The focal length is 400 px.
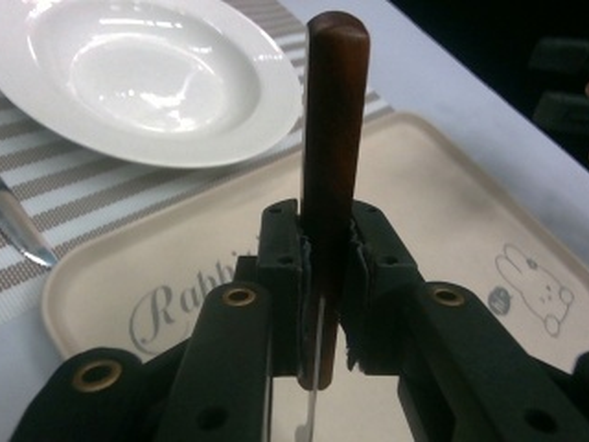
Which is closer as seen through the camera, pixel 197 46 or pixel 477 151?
pixel 197 46

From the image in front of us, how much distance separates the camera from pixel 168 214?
22.9 cm

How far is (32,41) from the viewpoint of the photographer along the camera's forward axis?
245 mm

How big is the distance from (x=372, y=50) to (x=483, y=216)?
9.67 inches

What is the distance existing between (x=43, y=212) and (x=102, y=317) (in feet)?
0.229

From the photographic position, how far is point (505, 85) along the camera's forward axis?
68.3 centimetres

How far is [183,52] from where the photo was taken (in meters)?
0.327

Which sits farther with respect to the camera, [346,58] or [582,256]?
[582,256]

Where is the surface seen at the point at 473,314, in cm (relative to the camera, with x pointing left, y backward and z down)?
(-2.9, -6.6, 1.5)

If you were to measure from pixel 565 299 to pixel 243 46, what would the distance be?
0.351 metres

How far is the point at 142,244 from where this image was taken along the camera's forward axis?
0.726ft

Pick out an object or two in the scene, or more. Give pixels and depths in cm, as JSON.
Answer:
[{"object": "knife blade", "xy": [6, 216], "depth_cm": 20.1}]

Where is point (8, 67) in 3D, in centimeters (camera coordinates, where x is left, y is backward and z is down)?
(16.1, -21.8, -8.6)

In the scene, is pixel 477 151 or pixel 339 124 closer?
pixel 339 124

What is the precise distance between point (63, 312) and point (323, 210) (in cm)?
15.7

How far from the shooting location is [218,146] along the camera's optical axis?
0.253 m

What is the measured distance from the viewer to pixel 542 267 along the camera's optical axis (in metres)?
0.363

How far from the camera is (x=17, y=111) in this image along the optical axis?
24.0 cm
